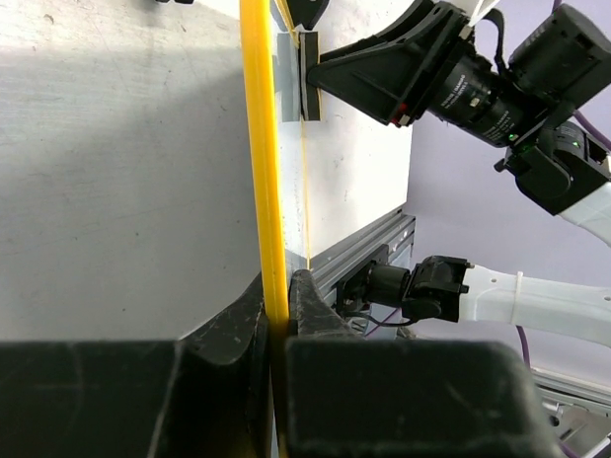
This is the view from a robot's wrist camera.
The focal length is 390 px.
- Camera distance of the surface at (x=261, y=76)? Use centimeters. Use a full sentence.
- Measured from the camera, the surface at (x=261, y=76) is 7.4 centimeters away.
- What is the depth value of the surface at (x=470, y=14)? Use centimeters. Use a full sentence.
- Along the camera's viewing axis, the surface at (x=470, y=14) is 30.1 centimeters out.
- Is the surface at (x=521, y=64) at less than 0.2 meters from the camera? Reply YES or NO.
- NO
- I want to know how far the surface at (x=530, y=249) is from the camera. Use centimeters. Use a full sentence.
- From the viewpoint of this photo, the surface at (x=530, y=249) is 74.8 centimeters away.
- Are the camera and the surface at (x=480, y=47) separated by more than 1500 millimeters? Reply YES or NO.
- NO
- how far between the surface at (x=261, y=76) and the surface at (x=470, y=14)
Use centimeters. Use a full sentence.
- The distance of the surface at (x=261, y=76) from the surface at (x=470, y=14) is about 29.8 centimeters.
